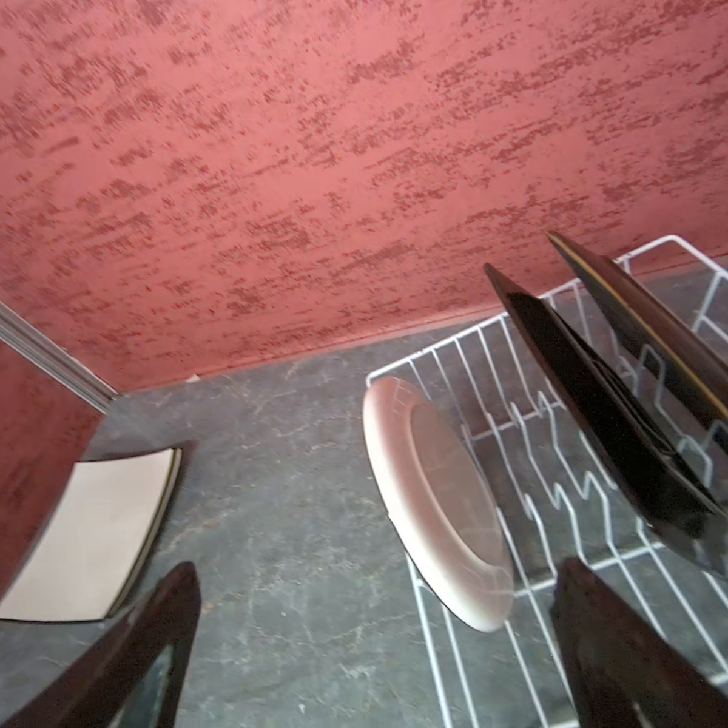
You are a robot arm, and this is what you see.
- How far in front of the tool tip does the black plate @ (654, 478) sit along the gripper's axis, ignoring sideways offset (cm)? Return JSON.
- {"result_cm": 9.3}
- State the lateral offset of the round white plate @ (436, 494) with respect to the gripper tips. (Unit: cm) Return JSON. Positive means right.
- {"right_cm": 4.9}
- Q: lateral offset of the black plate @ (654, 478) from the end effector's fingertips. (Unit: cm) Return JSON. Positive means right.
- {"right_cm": 14.3}
